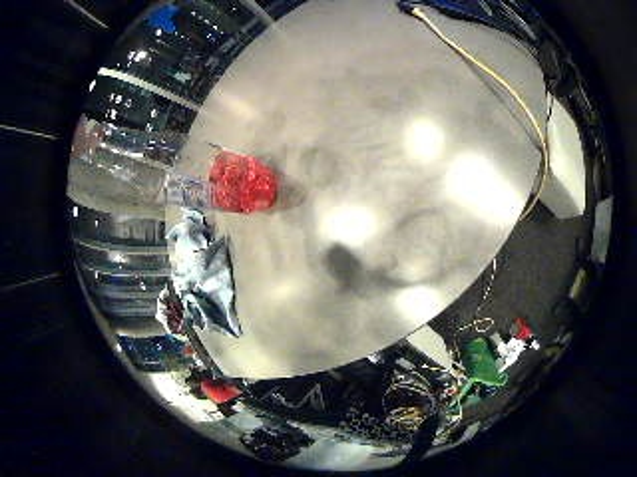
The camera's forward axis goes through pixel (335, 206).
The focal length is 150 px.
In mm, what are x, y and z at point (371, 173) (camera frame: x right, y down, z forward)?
(30, -23, 133)

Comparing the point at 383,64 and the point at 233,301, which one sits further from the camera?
the point at 233,301

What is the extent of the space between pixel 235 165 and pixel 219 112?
39.7cm

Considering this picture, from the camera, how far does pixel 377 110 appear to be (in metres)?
0.139

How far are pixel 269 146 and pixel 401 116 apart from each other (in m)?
0.171

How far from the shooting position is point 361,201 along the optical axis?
13.3cm

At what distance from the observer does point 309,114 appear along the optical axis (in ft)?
0.572

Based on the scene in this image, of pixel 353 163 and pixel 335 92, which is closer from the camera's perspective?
pixel 353 163

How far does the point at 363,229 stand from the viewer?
0.422ft

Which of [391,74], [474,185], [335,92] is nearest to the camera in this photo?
[474,185]

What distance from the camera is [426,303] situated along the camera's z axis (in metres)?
0.097

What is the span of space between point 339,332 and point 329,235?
0.343 ft

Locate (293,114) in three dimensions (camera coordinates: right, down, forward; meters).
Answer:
(-0.062, -0.118, 0.186)

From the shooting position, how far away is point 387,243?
0.390 ft

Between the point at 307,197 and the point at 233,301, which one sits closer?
the point at 307,197

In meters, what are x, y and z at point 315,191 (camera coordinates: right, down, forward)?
(-0.023, -0.008, 0.153)

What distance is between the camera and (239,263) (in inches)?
7.47

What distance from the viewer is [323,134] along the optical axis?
16.0 centimetres

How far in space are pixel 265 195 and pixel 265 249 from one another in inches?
2.74

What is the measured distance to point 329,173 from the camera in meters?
0.149

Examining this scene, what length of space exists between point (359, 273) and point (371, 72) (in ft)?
0.745

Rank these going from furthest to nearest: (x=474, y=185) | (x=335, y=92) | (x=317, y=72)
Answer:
(x=317, y=72)
(x=335, y=92)
(x=474, y=185)

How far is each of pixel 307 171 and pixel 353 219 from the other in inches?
2.84
